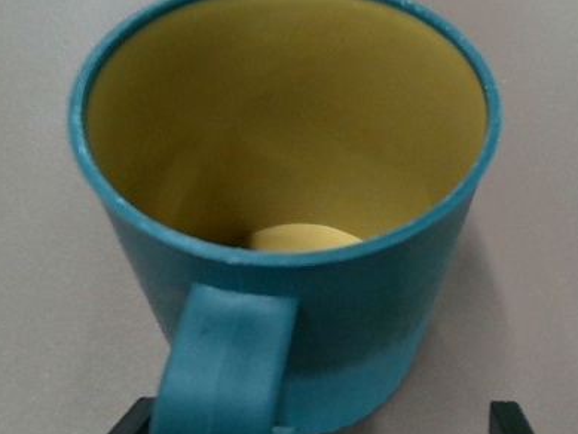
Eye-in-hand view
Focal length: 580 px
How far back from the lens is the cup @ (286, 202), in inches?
About 7.6 inches.
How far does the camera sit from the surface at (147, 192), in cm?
About 14.5 centimeters.
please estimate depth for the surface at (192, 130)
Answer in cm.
About 15.3 centimeters.
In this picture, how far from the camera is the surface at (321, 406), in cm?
About 13.9 centimeters.
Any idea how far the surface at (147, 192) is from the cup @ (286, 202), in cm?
About 5.9 centimeters.
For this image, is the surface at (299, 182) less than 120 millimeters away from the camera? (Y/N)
N.
